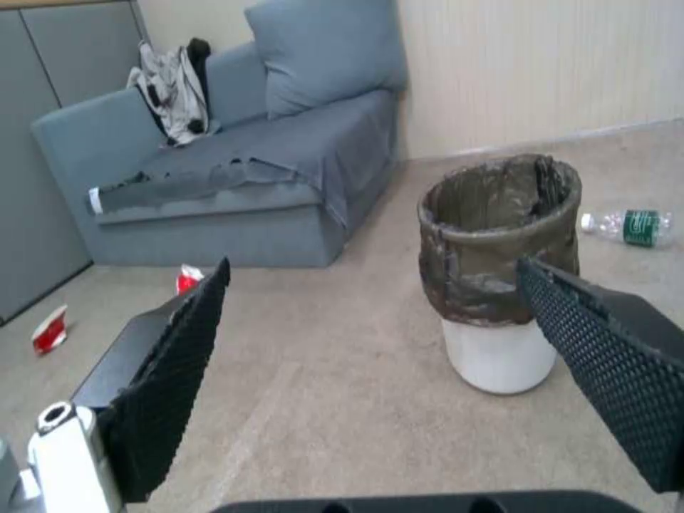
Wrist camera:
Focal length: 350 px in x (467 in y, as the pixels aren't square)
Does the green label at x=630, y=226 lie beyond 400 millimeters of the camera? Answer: yes
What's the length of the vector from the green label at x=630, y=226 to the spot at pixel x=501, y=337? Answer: 500 millimeters
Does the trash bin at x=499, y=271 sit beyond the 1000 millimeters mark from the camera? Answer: no
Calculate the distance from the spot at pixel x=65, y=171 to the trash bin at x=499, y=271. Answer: 1863 millimeters
